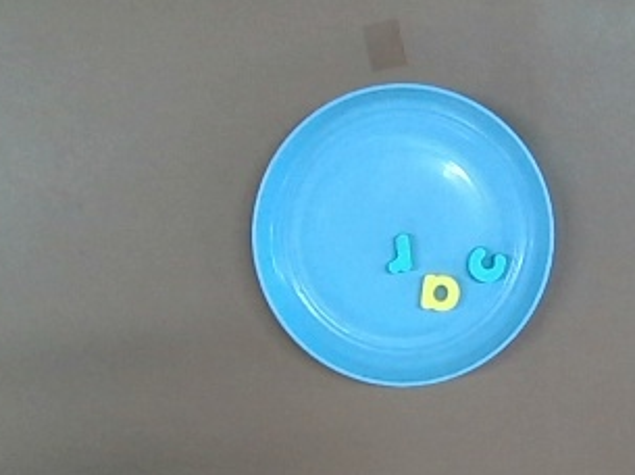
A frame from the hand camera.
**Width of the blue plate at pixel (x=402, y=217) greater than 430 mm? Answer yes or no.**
no

